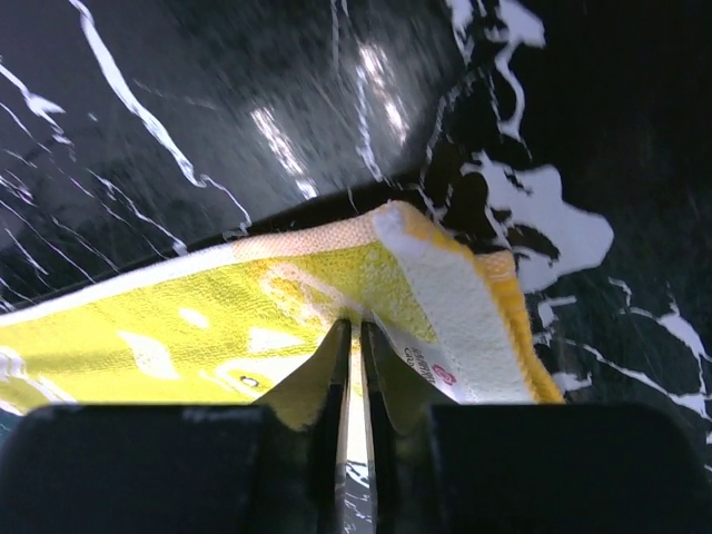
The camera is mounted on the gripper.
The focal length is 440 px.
I want to know how far point column 486, row 138 is from the camera. In cm, please. Reply in plain English.
Somewhere near 9 centimeters.
How far does point column 195, row 304 lie from the point of view of this shot? In cm, please. Reply in plain English.
Estimated at 17 centimeters.
Give me the depth of point column 186, row 279. In cm, please. Reply in plain English.
Looks like 16 centimeters.
what depth is point column 164, row 161 at
In cm, please. Reply in plain English.
I'd say 13 centimeters.
please estimate depth for point column 502, row 447
In cm, please. Reply in plain English.
About 3 centimeters from the camera.
Not the pixel distance, the real one: how far is point column 195, row 304 from point column 395, row 313? In cm, please. Reply in plain English.
approx 9 centimeters
Is point column 395, row 313 set back farther from the camera than point column 521, row 243? Yes or no?
yes
